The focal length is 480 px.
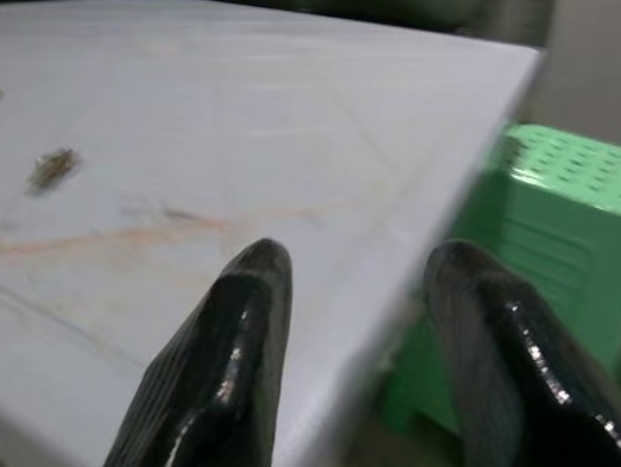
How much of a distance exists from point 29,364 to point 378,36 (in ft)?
2.192

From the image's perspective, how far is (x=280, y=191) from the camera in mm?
267

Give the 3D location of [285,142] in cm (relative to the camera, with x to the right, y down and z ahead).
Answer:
(-1.7, -6.3, 32.9)

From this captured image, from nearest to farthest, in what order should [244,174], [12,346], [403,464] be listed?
[12,346], [244,174], [403,464]

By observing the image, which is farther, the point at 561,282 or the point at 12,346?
the point at 561,282

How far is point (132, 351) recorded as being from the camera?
163 mm

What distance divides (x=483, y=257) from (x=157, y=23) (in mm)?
738

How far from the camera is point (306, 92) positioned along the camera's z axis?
43.1 cm

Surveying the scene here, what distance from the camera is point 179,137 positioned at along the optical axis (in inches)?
12.88

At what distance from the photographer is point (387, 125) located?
1.213ft

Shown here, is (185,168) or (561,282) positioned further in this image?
(561,282)

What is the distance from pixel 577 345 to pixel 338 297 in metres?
0.133

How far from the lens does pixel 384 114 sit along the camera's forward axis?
392mm

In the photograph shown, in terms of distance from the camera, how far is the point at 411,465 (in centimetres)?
90.1

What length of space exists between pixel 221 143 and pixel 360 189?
10.6 centimetres

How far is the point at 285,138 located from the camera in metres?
0.335

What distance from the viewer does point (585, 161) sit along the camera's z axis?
0.693 metres

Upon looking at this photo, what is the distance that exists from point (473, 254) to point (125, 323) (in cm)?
13.4

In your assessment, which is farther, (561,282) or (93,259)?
(561,282)

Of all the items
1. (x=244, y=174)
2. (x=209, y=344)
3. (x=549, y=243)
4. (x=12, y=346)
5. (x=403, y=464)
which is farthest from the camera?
(x=403, y=464)

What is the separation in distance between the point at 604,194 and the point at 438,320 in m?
0.624

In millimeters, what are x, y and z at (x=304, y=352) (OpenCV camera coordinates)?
(-2, 41, 167)

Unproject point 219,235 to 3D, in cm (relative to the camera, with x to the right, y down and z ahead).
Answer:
(-4.3, 0.1, 22.7)
